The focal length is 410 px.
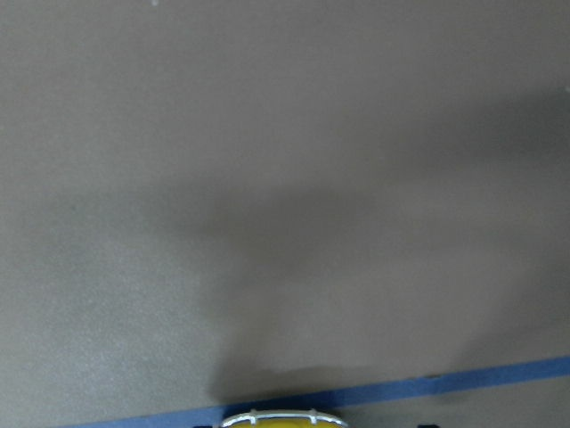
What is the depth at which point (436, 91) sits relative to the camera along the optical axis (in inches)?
3.86

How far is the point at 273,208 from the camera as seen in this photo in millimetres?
112

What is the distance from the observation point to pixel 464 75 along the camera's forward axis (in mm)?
96

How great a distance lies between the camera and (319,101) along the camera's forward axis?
99 millimetres

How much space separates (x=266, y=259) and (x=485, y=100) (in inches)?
2.77

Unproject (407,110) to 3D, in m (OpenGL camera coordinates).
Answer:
(0.030, 0.026, -0.100)

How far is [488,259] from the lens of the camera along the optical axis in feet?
0.40

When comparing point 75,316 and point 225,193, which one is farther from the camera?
point 75,316

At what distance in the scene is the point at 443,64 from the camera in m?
0.10

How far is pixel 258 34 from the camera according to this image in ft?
0.30

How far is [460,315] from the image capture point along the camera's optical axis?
13.2 centimetres

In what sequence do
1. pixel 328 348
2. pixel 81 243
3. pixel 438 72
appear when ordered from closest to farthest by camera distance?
pixel 438 72, pixel 81 243, pixel 328 348

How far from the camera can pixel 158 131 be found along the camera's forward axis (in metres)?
0.10

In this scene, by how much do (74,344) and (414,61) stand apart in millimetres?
132

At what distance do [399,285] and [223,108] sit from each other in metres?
0.07

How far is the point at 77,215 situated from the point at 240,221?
44mm

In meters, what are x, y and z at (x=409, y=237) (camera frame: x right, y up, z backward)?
(0.035, -0.006, -0.117)

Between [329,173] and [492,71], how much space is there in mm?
45

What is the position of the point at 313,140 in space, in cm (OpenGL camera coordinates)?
(0.7, 1.9, -10.3)

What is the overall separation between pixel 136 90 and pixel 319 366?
10.4 centimetres

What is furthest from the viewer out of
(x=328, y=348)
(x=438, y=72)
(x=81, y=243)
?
(x=328, y=348)

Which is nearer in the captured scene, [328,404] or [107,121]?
[107,121]

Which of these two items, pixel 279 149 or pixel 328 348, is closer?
pixel 279 149
